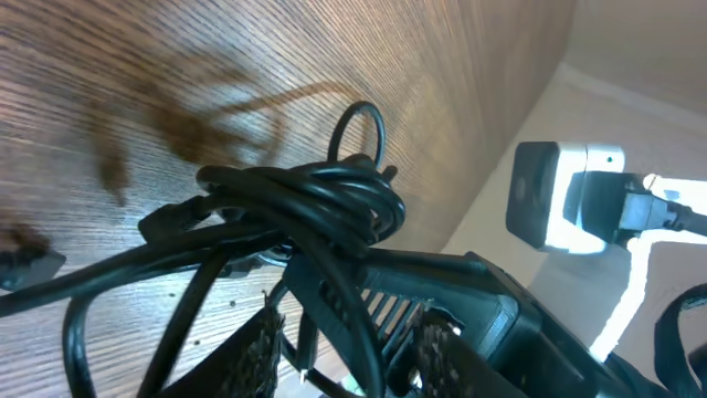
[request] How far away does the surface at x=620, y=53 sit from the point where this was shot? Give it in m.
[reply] Somewhere near 0.621 m.
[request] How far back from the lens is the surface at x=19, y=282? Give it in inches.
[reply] Depth: 4.9 in.
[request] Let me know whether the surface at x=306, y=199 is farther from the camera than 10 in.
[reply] Nope
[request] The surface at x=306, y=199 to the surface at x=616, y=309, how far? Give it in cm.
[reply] Somewhere around 10.8 cm.
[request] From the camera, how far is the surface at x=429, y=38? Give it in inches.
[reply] That's 10.5 in.
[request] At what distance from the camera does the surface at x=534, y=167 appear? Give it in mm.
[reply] About 139 mm from the camera.
